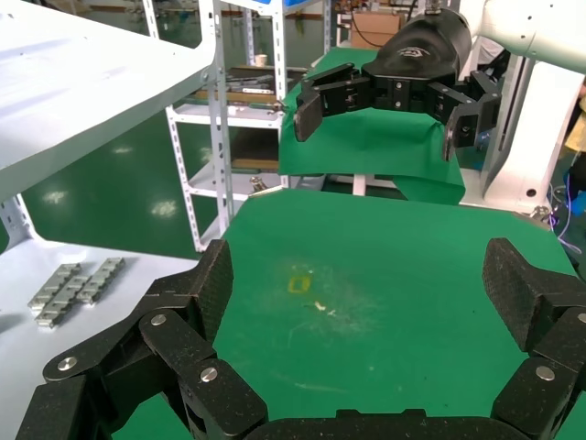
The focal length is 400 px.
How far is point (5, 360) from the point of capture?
58.1 centimetres

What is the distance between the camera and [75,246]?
2.600 feet

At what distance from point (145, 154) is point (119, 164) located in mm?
195

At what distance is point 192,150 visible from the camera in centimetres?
283.9

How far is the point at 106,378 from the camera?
100 millimetres

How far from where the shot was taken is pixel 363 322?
513mm

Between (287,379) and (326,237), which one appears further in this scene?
(326,237)

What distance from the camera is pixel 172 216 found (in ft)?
7.24

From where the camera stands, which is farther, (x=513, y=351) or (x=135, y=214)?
(x=135, y=214)

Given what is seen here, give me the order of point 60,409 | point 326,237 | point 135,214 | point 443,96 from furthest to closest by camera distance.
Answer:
point 135,214, point 326,237, point 443,96, point 60,409

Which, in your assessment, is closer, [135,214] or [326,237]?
[326,237]

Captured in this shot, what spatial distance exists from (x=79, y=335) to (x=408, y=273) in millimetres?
501

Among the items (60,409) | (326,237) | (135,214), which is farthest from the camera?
(135,214)

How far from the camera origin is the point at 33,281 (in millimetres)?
714

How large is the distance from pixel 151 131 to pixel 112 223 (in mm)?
1252

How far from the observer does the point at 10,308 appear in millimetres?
661

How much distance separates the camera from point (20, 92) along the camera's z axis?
1.871ft

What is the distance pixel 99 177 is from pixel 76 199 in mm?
259

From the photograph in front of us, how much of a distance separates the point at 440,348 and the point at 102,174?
8.395ft

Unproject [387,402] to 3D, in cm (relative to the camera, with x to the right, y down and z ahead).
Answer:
(10.2, 19.7, 41.7)

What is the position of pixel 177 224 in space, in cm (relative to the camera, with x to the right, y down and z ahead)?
(-60.1, 2.2, 215.2)

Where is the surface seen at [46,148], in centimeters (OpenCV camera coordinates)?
(-23.7, -6.9, 40.6)

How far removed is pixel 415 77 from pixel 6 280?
2.399 ft
